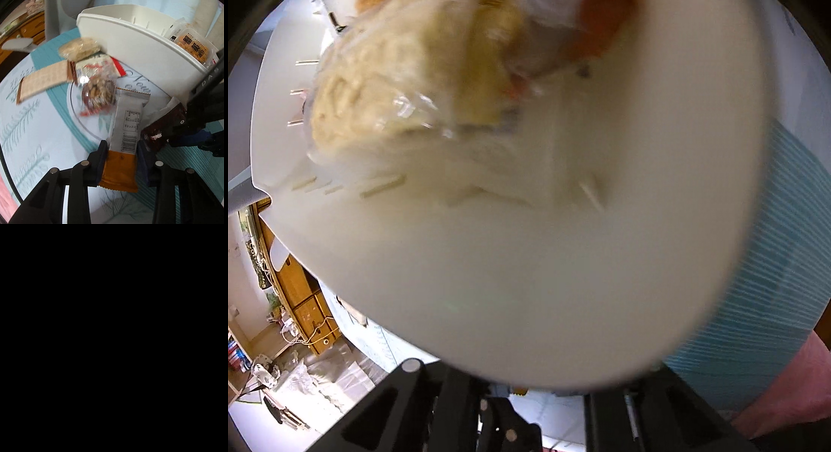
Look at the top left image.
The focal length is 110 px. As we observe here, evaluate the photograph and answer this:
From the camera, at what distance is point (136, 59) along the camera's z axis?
5.74 inches

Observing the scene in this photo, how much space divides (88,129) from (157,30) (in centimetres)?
35.9

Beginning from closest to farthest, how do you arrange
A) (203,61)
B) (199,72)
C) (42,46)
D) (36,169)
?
(199,72)
(36,169)
(203,61)
(42,46)

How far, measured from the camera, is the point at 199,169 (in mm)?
108

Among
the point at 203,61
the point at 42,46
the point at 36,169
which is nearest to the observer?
the point at 36,169

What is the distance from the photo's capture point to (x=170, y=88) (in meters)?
0.142

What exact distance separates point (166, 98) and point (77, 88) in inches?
5.66

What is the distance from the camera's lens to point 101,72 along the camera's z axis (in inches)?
6.02

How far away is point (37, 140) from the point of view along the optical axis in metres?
0.124

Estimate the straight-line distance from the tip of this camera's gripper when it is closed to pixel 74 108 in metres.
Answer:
0.079

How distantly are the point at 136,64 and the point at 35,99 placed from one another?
0.181 metres

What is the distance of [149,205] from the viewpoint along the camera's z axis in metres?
0.092

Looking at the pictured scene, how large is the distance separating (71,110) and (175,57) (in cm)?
15.3

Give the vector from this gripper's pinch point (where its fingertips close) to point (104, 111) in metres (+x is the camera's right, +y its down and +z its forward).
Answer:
(-0.021, -0.042, 0.015)

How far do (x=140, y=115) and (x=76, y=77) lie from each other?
11.2 cm

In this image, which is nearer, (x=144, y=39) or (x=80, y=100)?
(x=144, y=39)

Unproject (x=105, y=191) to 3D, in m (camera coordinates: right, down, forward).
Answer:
(-0.011, 0.096, 0.103)

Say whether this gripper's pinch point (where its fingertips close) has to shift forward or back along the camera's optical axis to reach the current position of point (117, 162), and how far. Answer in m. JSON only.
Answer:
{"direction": "back", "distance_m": 0.032}

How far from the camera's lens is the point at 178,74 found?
0.112 m

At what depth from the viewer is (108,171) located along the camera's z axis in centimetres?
9.2

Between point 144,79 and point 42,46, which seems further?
point 42,46

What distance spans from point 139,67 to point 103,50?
8.4 centimetres

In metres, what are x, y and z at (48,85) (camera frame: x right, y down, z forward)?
(-0.105, -0.044, 0.149)

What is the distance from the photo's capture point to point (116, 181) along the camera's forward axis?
0.283 ft

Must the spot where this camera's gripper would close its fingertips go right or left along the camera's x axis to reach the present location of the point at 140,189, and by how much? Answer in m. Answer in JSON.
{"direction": "right", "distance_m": 0.023}

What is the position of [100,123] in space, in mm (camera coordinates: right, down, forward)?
(-15, 15, 137)

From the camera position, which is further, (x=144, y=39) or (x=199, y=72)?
(x=144, y=39)
